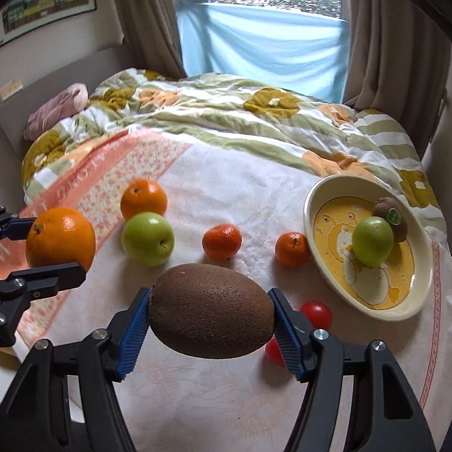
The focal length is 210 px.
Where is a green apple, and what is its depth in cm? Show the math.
Pixel: (147, 236)
Edge pixels: (124, 226), (172, 250)
Size in pixels = √((172 − 124)² + (250 − 226)²) = 54 px
Physical size ≈ 5.4 cm
Depth = focal length × physical size / size in pixels = 210 × 5.4 / 54 = 21.0 cm
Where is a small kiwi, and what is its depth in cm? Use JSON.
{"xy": [205, 311], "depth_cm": 8.6}
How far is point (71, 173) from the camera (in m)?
0.305
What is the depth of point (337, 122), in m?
0.716
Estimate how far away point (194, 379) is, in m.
0.156
